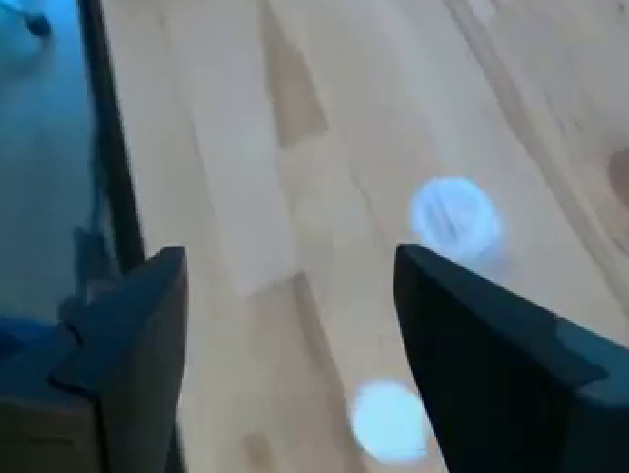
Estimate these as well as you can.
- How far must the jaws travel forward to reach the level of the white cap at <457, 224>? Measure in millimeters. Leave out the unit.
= 109
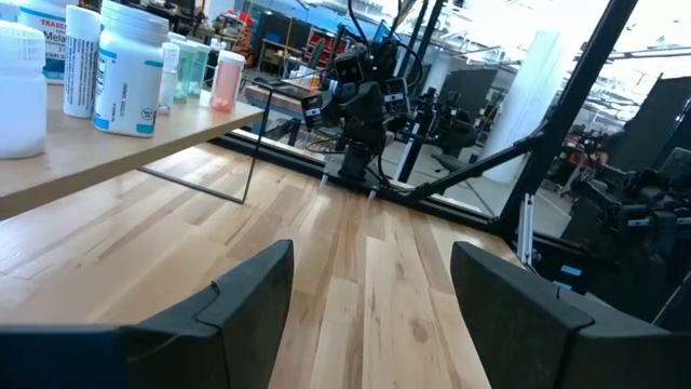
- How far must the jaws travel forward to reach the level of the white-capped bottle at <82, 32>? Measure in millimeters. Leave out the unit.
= 157
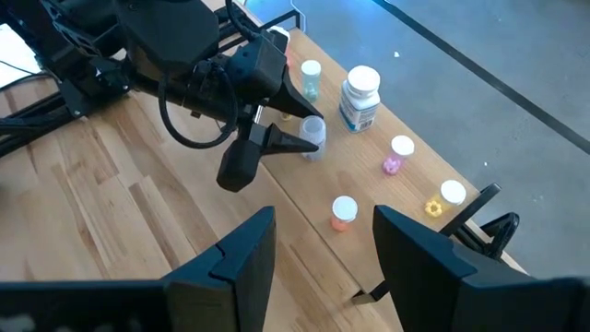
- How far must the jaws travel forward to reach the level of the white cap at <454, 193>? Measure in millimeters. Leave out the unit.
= 194
